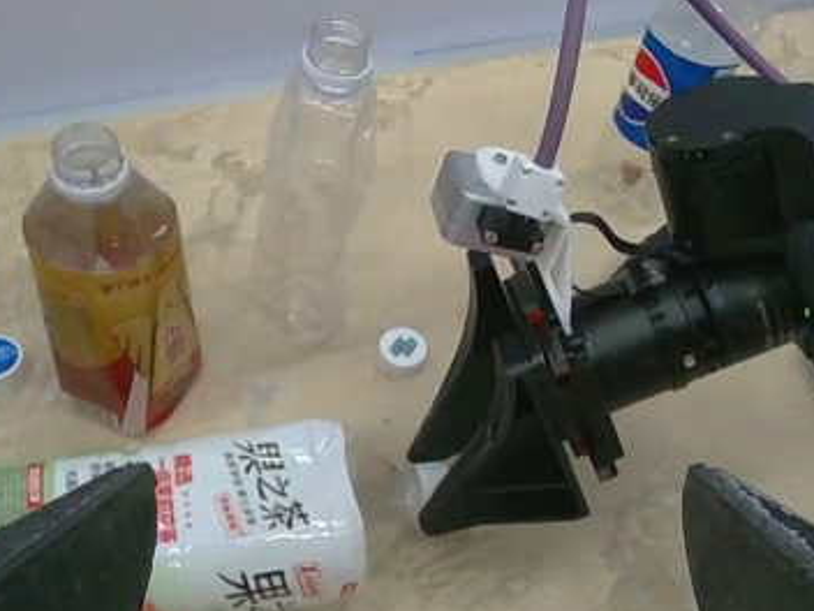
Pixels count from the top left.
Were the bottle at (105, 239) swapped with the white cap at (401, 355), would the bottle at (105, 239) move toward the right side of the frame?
Yes
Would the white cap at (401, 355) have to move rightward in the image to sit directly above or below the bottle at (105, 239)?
No
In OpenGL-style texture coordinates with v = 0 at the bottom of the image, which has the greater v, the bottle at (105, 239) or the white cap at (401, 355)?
The bottle
